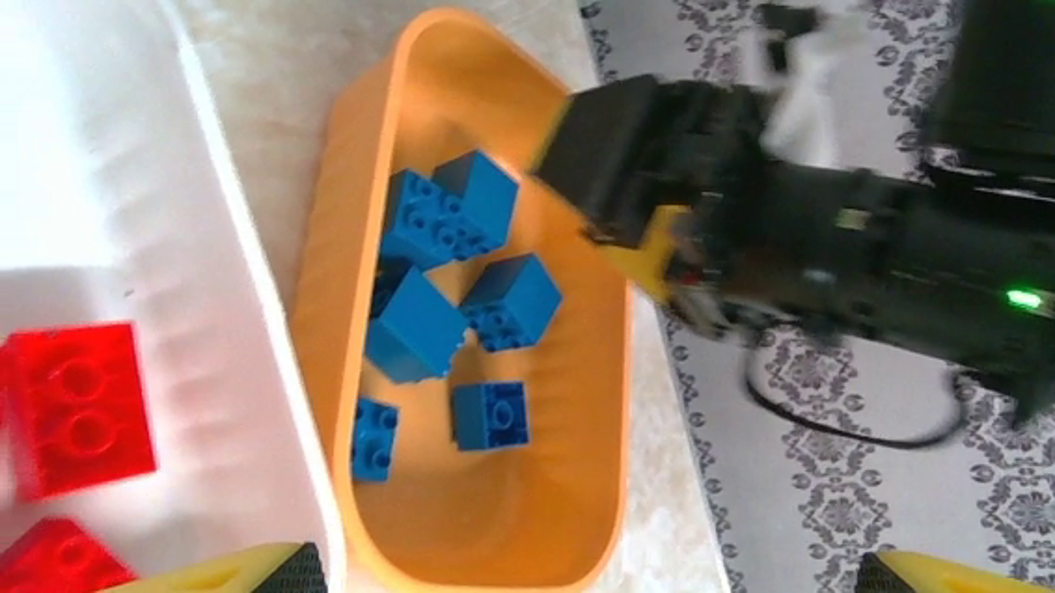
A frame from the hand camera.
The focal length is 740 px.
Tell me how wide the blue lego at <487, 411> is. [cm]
My estimate is 3.7 cm.
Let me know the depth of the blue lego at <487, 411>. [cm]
Close to 34.9 cm.
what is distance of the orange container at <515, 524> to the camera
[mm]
366 mm.
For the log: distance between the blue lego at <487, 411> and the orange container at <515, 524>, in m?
About 0.062 m, straight-line.
